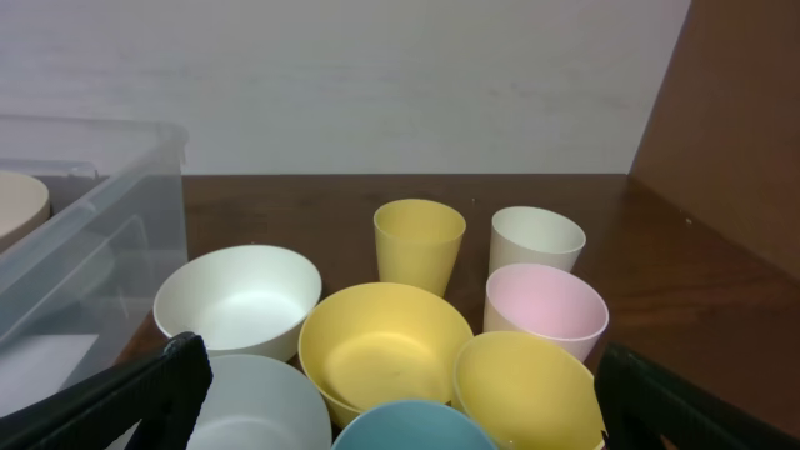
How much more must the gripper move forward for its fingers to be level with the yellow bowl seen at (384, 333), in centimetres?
Approximately 19.5 cm.
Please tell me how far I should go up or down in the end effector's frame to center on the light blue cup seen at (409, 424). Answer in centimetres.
The TCP, moving up or down in the tool frame to center on the light blue cup seen at (409, 424), needs to go 9.7 cm down.
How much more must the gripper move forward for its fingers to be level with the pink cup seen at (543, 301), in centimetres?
Approximately 18.4 cm.
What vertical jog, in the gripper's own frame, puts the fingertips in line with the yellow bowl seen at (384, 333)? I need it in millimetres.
The TCP, moving up or down in the end effector's frame to center on the yellow bowl seen at (384, 333), needs to go 150 mm down.
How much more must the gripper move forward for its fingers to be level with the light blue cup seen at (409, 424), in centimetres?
Approximately 6.4 cm.
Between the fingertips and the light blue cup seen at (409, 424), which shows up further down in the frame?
In the frame, the light blue cup seen at (409, 424) appears further down.
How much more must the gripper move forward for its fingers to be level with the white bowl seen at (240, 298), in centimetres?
Approximately 22.4 cm.
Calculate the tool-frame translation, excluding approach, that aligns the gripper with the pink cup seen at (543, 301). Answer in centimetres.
To center the pink cup seen at (543, 301) on the tool axis, the gripper moves 11.0 cm to the right and 11.0 cm down.
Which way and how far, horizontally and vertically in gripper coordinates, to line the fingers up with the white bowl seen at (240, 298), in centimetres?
To line the gripper up with the white bowl seen at (240, 298) in its own frame, it should move 13.8 cm to the left and 13.6 cm down.
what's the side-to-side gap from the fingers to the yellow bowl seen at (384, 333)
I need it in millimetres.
11 mm to the left to line up with the yellow bowl seen at (384, 333).
